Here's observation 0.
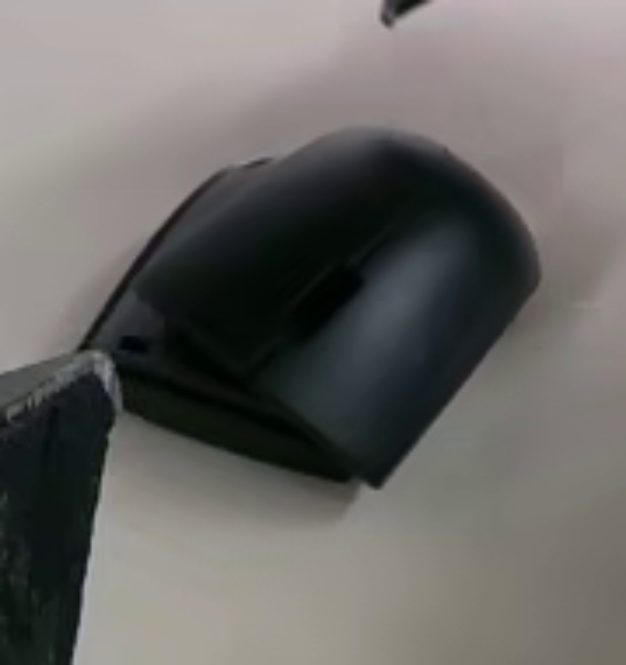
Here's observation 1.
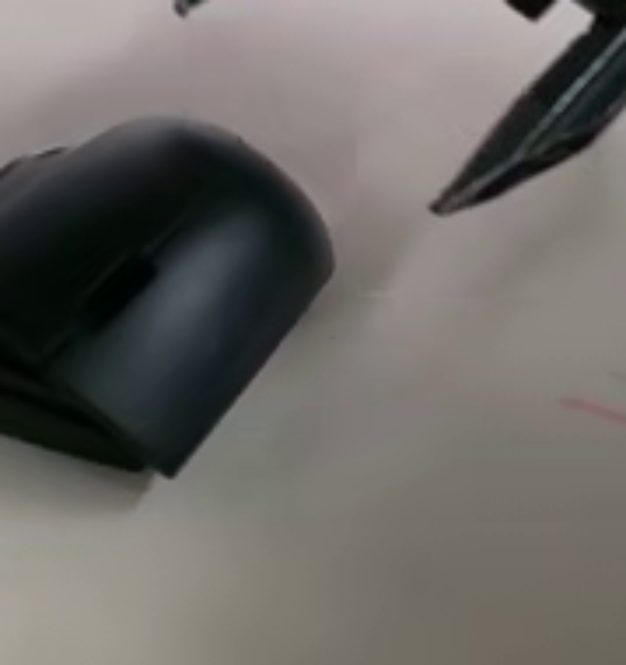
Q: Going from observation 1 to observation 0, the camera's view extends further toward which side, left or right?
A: left
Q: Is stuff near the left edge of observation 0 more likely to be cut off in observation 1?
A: yes
